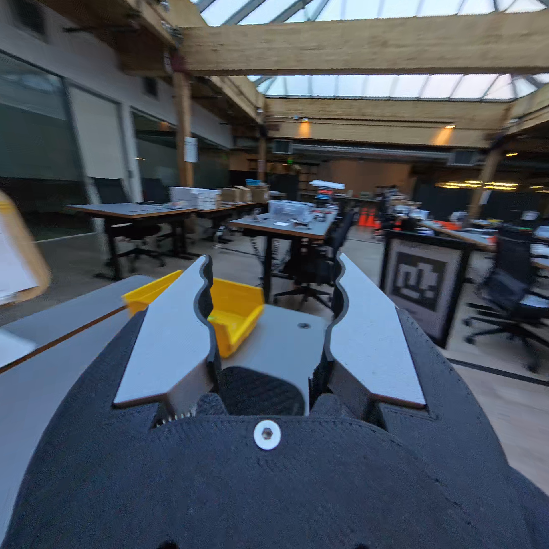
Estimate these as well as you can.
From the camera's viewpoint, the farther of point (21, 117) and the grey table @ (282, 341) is point (21, 117).
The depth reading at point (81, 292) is 223.5 centimetres.
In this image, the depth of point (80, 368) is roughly 46.9 centimetres.
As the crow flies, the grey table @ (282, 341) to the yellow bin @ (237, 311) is 17.8 centimetres.
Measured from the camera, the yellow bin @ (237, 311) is 71.2 centimetres away.
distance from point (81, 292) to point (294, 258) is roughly 208.4 centimetres
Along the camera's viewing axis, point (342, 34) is 331.4 centimetres out.
